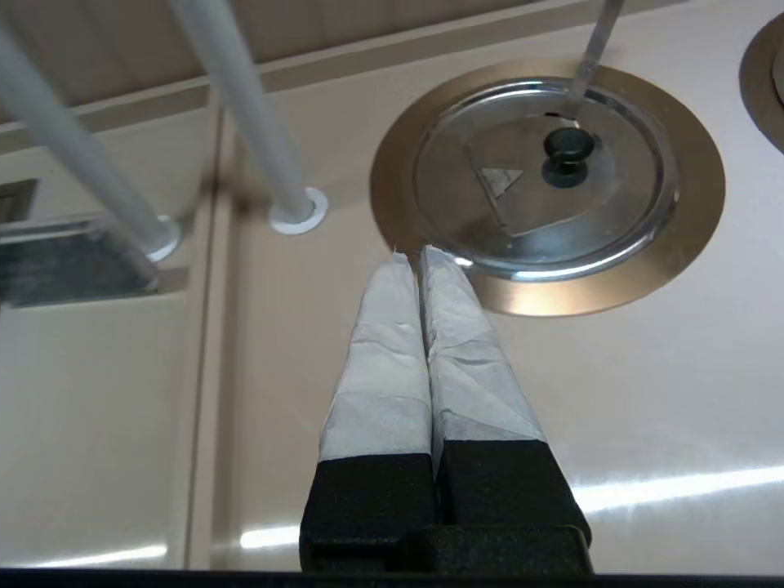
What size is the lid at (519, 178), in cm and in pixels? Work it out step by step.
True span ≈ 22.6 cm
Opposite edges: (413, 178), (677, 178)
Span in pixels = 677 - 413 = 264 px
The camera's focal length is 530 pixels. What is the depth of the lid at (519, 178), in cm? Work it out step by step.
Depth = focal length × true span / span in pixels = 530 × 22.6 / 264 = 45.4 cm
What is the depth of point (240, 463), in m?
0.391
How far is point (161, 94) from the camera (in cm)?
60.9
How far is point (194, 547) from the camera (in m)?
0.343
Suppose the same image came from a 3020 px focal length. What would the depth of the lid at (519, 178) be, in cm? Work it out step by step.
Depth = focal length × true span / span in pixels = 3020 × 22.6 / 264 = 258.5 cm
